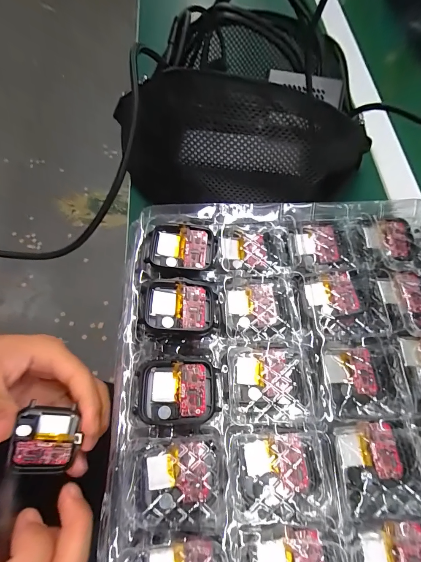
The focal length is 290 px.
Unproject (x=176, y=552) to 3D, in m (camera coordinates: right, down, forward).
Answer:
(-0.017, 0.137, 0.118)

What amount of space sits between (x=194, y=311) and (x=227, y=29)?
1.149ft

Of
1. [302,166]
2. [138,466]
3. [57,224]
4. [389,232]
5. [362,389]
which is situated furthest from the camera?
[57,224]

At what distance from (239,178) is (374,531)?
292 mm

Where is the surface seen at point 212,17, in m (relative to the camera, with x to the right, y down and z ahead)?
(0.005, -0.226, 0.318)

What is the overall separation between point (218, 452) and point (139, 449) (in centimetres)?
4.4

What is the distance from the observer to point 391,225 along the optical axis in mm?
227

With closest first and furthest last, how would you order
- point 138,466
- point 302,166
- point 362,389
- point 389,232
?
point 138,466 < point 362,389 < point 389,232 < point 302,166

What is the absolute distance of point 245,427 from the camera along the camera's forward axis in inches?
5.83

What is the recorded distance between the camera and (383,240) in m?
0.22

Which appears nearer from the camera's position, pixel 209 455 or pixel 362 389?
pixel 209 455

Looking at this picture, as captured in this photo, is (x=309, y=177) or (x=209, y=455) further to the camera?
(x=309, y=177)

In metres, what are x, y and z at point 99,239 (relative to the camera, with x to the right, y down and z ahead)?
(-0.427, -0.127, 1.204)

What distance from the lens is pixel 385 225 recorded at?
22.6 centimetres

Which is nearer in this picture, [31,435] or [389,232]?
[31,435]

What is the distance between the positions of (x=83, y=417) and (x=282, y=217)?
7.75 inches

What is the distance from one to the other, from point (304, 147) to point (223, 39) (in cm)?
19.4

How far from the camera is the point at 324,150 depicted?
30.5 cm

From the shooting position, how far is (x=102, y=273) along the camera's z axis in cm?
119.1

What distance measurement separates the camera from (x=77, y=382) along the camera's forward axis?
0.620 ft

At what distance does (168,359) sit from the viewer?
0.17 m

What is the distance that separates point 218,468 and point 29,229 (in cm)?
134.9

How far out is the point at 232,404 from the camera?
0.15m
